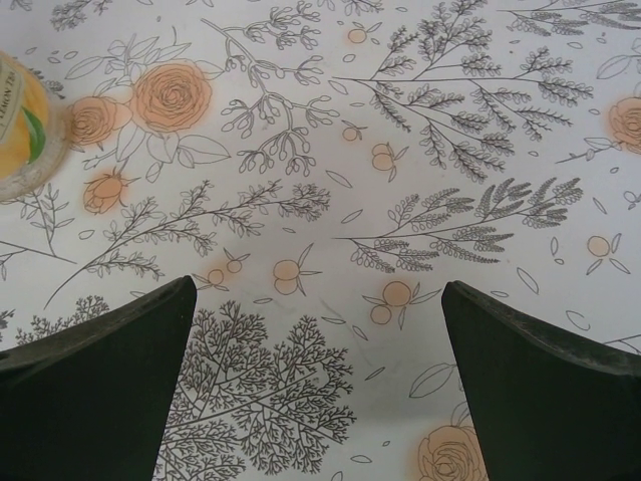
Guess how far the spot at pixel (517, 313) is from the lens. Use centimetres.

10.8 centimeters.

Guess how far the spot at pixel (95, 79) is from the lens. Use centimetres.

19.6 centimeters.

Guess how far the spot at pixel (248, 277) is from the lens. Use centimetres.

16.9 centimeters.

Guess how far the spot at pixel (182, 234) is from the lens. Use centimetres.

17.5 centimeters.

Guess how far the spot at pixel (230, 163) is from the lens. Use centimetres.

18.2 centimeters.

